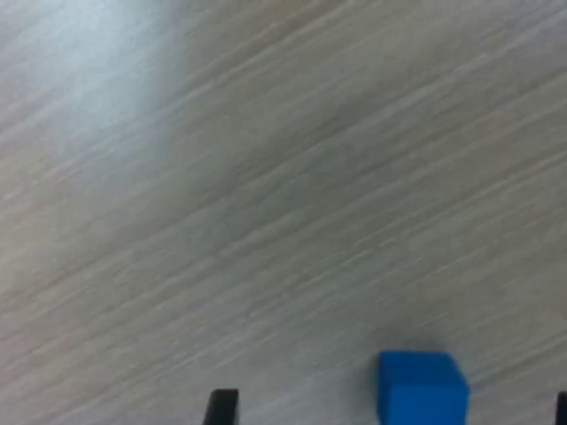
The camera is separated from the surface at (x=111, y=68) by 0.188 meters.
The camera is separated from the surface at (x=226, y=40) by 0.185 meters.
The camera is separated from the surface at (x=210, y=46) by 0.186 meters.
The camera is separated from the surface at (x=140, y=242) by 0.199 meters.
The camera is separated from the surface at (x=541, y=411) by 0.203 meters.
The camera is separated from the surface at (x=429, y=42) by 0.183 meters.
